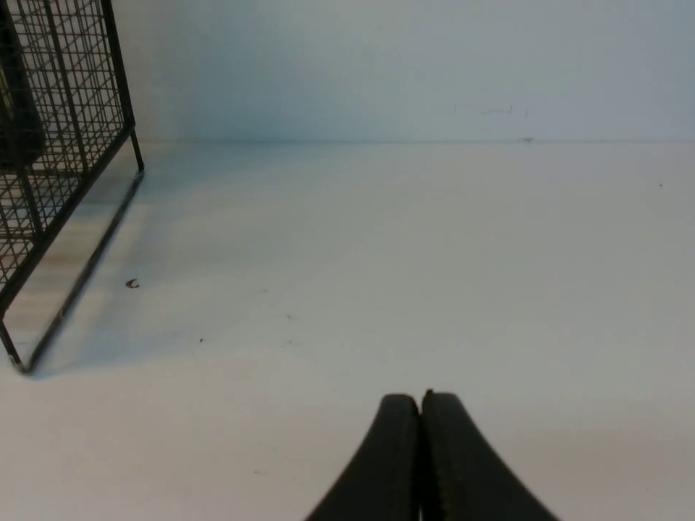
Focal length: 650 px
Question: What distance separates the point at (x=187, y=374) from the point at (x=433, y=51)? Use m. A rough figure will do.
Answer: 0.41

Question: How much distance separates the camera from the point at (x=635, y=236)? Use m. A rough figure will do.
Answer: 0.55

Question: Tell me the distance from the viewpoint to the point at (x=82, y=165). Use m. A rough figure will do.
Answer: 0.60

Question: Is it the case that the point at (x=681, y=309) lies farther from the camera than the point at (x=276, y=239)?
Answer: no

Question: At what distance from the camera does the point at (x=187, y=374) appear? Use m. A rough figure will do.
Answer: 0.42

Question: Give me the range from the camera to the point at (x=651, y=359). Use m. A rough figure will do.
Answer: 0.42

Question: How far away does the point at (x=433, y=51) sit from the point where this was shot? Use m. A rough figure will do.
Answer: 0.66

Question: Straight-line distance, the point at (x=681, y=309) to the point at (x=276, y=239)? Use m. A rough figure will do.
Answer: 0.32

